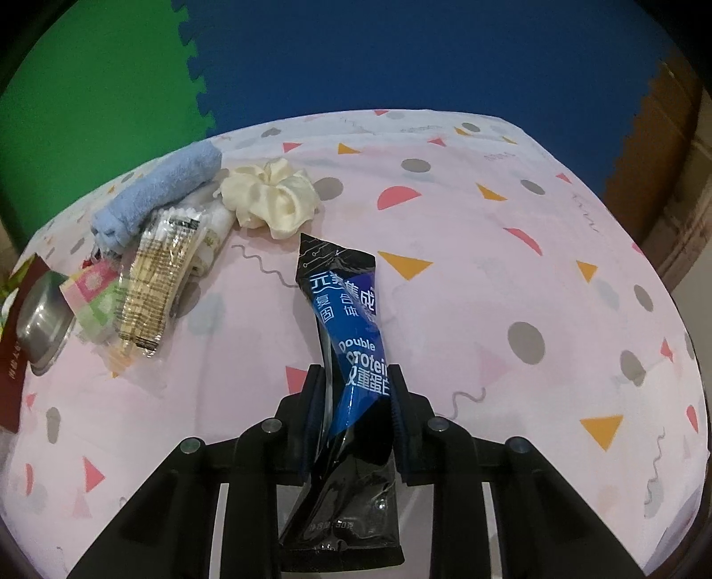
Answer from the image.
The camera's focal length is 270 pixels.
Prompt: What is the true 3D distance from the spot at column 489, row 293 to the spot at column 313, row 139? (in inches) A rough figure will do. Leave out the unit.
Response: 11

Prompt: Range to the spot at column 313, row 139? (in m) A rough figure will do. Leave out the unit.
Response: 0.31

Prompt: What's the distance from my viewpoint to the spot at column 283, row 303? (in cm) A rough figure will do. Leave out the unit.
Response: 16

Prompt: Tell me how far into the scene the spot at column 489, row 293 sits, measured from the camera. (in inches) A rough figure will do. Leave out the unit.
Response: 6

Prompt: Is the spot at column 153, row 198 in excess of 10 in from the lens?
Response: No.

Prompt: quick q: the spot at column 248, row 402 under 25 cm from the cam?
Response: Yes.

